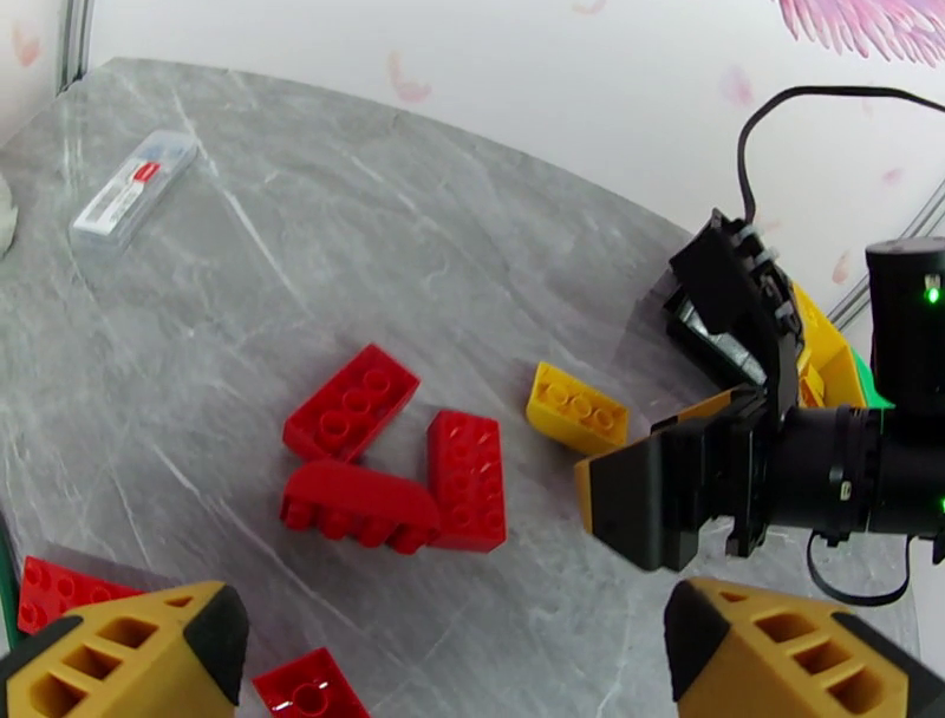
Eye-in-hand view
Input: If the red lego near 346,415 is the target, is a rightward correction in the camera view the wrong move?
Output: Yes.
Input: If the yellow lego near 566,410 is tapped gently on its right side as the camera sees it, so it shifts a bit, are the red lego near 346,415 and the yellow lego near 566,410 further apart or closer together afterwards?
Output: Closer together.
